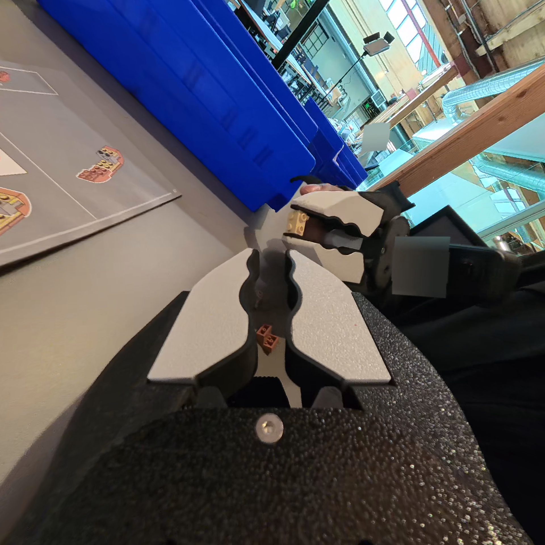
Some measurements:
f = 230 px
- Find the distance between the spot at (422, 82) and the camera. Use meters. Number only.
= 4.68
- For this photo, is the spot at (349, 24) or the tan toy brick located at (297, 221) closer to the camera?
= tan toy brick located at (297, 221)
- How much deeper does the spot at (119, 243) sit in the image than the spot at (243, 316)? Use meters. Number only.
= 0.07
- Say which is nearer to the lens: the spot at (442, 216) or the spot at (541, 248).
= spot at (442, 216)
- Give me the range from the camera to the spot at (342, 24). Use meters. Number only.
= 4.66
